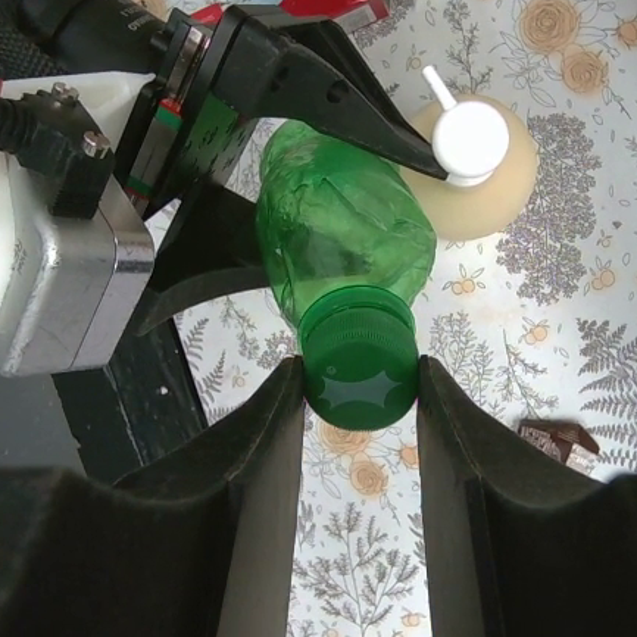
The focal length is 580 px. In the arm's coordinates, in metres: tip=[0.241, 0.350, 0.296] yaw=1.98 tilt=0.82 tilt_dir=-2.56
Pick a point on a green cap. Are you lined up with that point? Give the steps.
Green cap: at (356, 333)
Where the gripper would land if lowered straight down: (362, 370)
Gap right in the image ≈ 0.000 m
Gap up in the image ≈ 0.011 m
Image right, in the arm's axes = (cos(yaw), sin(yaw)) = (cos(1.98), sin(1.98)) = (-0.398, 0.917)
Image up, in the arm's axes = (-sin(yaw), cos(yaw)) = (-0.917, -0.398)
Move = gap right × image right + gap up × image up = 0.000 × (-0.398, 0.917) + 0.011 × (-0.917, -0.398) = (-0.010, -0.004) m
New position = tip + move = (0.241, 0.350) + (-0.010, -0.004) = (0.231, 0.346) m
Distance to move = √((-0.010)² + (-0.004)²) = 0.011 m
Lined up (within 0.02 m)? 0.011 < 0.02, so yes
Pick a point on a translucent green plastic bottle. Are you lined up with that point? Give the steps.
Translucent green plastic bottle: at (346, 234)
Where the gripper would land if lowered straight down: (362, 370)
Gap right in the image ≈ -0.010 m
Gap up in the image ≈ 0.036 m
Image right, in the arm's axes = (cos(yaw), sin(yaw)) = (cos(1.98), sin(1.98)) = (-0.398, 0.917)
Image up, in the arm's axes = (-sin(yaw), cos(yaw)) = (-0.917, -0.398)
Move = gap right × image right + gap up × image up = -0.010 × (-0.398, 0.917) + 0.036 × (-0.917, -0.398) = (-0.029, -0.023) m
New position = tip + move = (0.241, 0.350) + (-0.029, -0.023) = (0.212, 0.327) m
Distance to move = √((-0.029)² + (-0.023)²) = 0.037 m
Lined up (within 0.02 m)? 0.037 ≥ 0.02, so no
